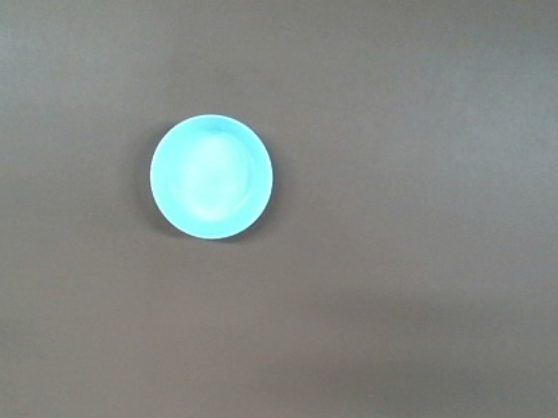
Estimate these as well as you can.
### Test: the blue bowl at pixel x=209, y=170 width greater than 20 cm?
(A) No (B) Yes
(A) No

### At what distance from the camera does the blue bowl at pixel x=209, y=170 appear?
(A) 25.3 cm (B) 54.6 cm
(B) 54.6 cm

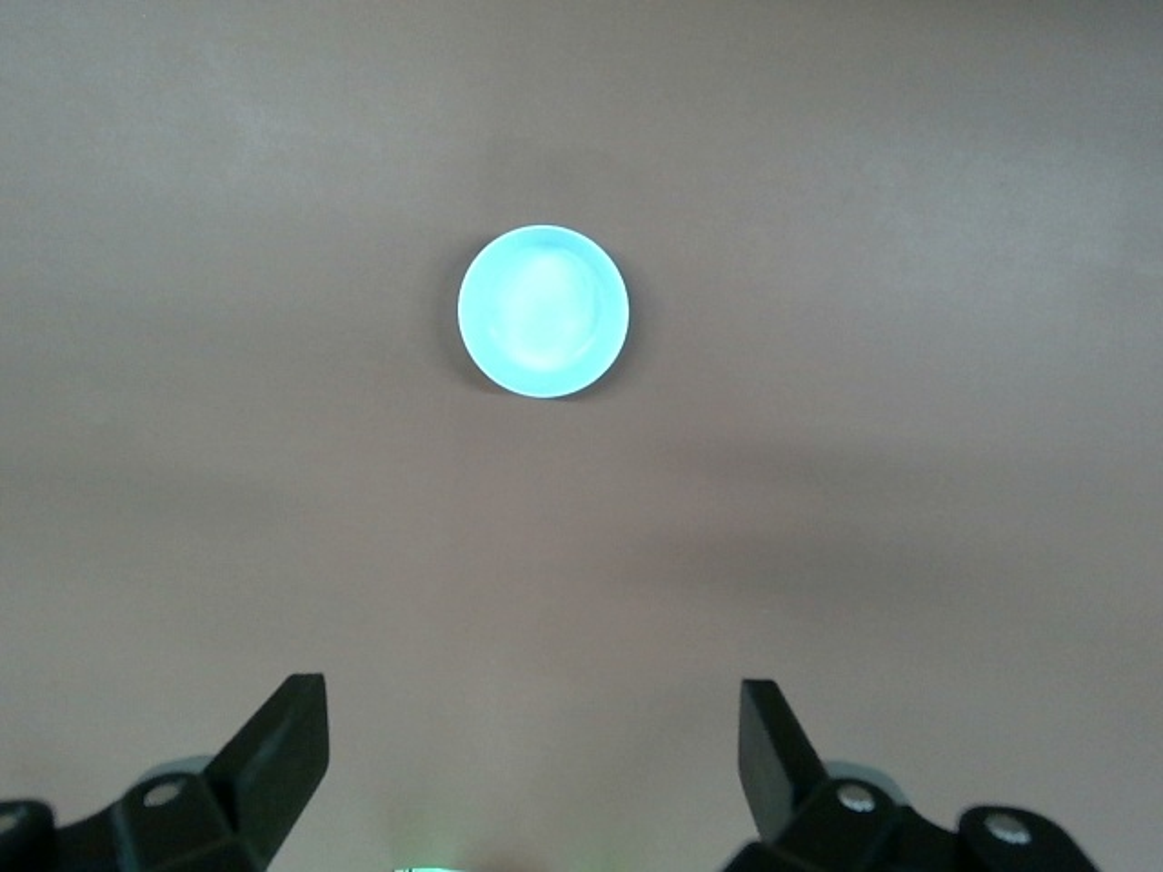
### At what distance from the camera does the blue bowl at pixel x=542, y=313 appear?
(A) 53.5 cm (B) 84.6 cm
(A) 53.5 cm

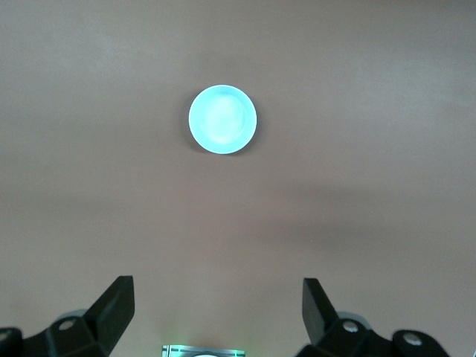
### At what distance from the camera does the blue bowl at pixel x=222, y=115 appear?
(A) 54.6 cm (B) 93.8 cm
(A) 54.6 cm

